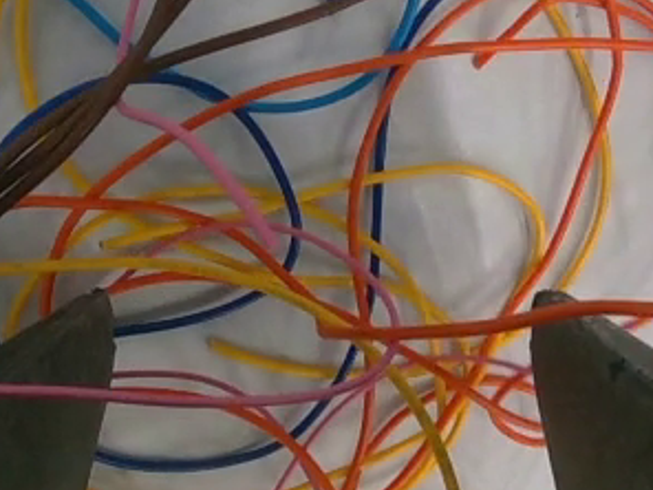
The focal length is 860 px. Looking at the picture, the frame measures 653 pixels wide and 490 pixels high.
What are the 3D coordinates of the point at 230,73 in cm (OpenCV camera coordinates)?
(-1.7, -3.0, 15.2)

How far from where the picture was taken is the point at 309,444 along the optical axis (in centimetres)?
17.8

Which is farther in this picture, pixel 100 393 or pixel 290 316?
pixel 290 316

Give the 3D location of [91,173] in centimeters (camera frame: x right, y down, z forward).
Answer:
(-4.1, -1.2, 14.9)

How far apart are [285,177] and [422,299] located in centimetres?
4.0

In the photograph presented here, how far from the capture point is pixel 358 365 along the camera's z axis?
0.576ft

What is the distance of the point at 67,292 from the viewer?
0.15m

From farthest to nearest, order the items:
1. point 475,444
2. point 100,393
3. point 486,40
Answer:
point 475,444 → point 486,40 → point 100,393

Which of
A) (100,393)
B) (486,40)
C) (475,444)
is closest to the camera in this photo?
(100,393)

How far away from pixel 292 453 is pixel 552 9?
99mm

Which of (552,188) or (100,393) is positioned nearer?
(100,393)

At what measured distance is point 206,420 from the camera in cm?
17.0

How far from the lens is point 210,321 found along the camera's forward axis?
16.4 centimetres

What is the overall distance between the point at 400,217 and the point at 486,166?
2.0 centimetres

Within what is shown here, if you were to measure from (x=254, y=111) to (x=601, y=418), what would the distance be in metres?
0.08

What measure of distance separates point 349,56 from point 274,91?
0.02m

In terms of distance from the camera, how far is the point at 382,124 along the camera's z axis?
0.531 ft

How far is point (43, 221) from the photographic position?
0.489 feet

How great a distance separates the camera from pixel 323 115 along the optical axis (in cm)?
15.9

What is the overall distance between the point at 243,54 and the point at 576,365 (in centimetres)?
7.7

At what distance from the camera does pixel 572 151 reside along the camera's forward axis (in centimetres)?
17.8

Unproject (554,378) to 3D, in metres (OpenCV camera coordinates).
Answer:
(0.036, 0.021, 0.136)
